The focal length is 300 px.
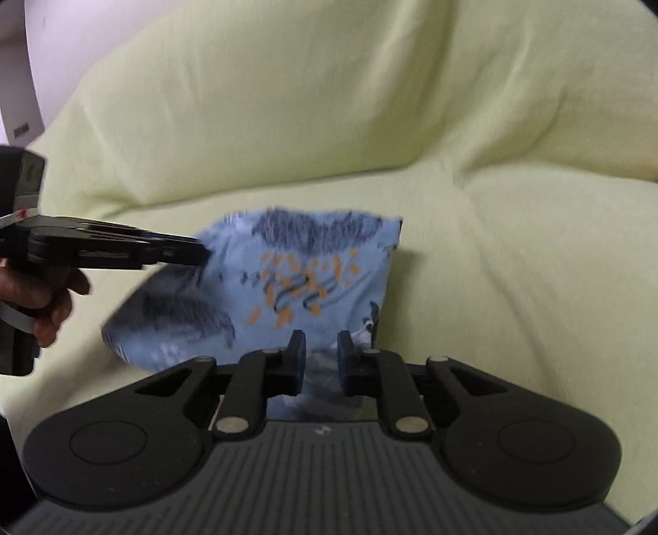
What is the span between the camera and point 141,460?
0.041 meters

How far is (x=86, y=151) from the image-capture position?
0.623 m

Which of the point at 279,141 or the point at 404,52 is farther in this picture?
the point at 279,141

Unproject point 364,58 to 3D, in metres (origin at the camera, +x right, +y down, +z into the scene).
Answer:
(0.066, -0.318, 0.395)

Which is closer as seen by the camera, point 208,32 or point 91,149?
point 208,32

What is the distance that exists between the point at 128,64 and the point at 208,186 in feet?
1.157

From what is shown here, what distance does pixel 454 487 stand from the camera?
3.9 centimetres

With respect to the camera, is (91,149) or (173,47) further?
(91,149)

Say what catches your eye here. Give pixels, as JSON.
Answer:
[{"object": "smooth yellow-green sofa seat", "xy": [513, 268]}]

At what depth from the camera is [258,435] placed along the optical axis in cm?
5.5

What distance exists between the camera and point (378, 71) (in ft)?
1.327

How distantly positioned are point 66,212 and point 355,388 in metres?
1.146

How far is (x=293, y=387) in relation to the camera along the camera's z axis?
3.60 inches

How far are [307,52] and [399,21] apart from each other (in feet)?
0.503

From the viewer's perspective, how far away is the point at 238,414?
6.1cm

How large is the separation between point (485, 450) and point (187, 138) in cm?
64.9

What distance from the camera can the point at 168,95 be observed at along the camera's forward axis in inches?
19.28

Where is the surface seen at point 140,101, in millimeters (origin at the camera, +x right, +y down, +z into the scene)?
(-387, -351, 507)
